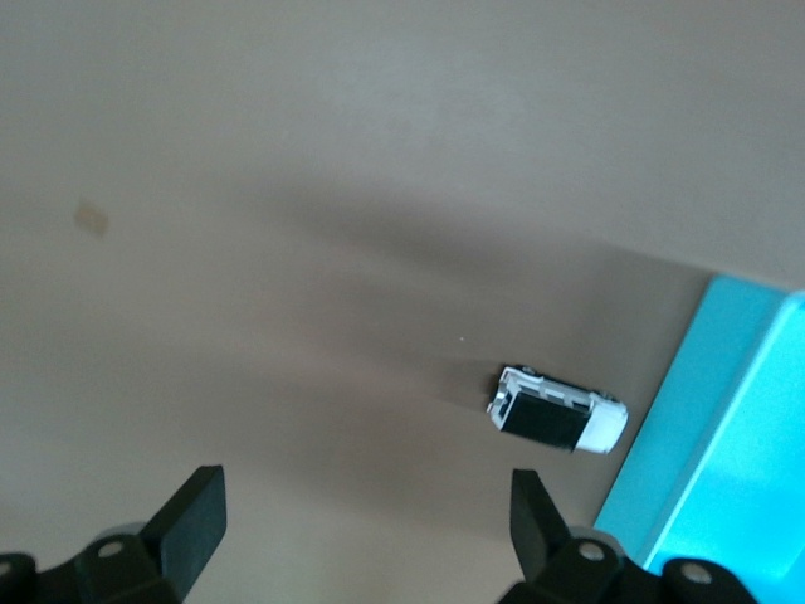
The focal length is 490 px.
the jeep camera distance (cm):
42.3
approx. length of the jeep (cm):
12.5
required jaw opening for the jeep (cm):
6.0
